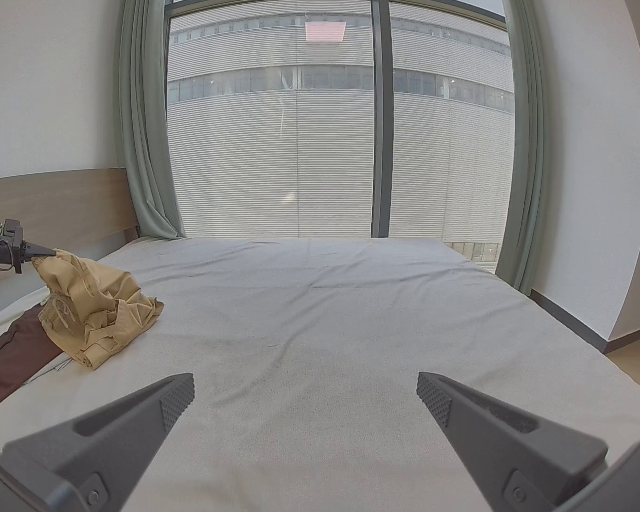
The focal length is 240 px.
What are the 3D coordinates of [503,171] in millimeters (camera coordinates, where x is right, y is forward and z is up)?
(1270, 1407, 573)

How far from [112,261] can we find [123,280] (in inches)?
25.67

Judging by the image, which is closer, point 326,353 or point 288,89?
point 326,353

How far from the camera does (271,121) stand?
1388 mm

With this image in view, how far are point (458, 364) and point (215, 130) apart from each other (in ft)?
5.513

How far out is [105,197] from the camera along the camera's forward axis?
1082 mm

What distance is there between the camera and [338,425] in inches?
13.23

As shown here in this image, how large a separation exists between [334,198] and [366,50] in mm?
1011

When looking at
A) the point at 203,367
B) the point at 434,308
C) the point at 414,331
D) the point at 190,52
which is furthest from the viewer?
the point at 190,52

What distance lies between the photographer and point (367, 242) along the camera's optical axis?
1.346m

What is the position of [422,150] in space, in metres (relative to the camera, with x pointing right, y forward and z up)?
(0.640, 1.379, 0.642)

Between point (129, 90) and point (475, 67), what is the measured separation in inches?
87.63

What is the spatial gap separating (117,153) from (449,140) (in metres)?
2.130

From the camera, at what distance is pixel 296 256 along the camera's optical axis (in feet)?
3.715

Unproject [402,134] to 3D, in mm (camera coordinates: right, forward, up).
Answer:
(505, 1344, 730)

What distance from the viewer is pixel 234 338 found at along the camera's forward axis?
1.769 feet

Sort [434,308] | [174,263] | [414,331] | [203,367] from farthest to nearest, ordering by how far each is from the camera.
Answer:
1. [174,263]
2. [434,308]
3. [414,331]
4. [203,367]

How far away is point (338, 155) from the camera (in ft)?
4.841

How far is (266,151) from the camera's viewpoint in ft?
4.726

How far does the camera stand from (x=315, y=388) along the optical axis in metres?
0.410

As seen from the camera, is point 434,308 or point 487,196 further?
point 487,196

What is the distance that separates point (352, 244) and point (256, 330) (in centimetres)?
85.8

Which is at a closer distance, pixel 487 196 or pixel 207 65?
pixel 207 65
